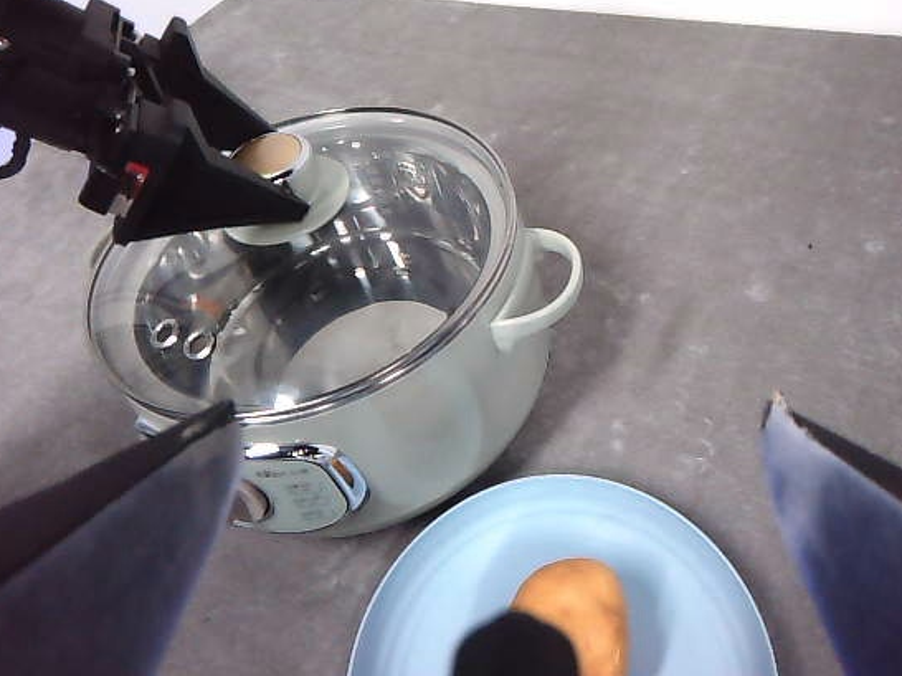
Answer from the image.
[request] Using the usual image convention with the origin at the top-left corner, which has a greater row index: the lid at (x=294, y=324) or the orange-brown potato at (x=574, y=594)?
[reply] the orange-brown potato
[request] Putting the orange-brown potato at (x=574, y=594) into the spot the lid at (x=294, y=324) currently occupies means moving it which way in the image, right or left?
[reply] left
[request] Is it accurate to tell a viewer of this photo that the lid at (x=294, y=324) sits on the left side of the orange-brown potato at (x=574, y=594)?
[reply] yes
[request] First claim: the lid at (x=294, y=324) is not nearer the camera than the orange-brown potato at (x=574, y=594). Second claim: the orange-brown potato at (x=574, y=594) is not nearer the camera than the lid at (x=294, y=324). Which is mistaken, the second claim or the first claim?
[reply] the second claim
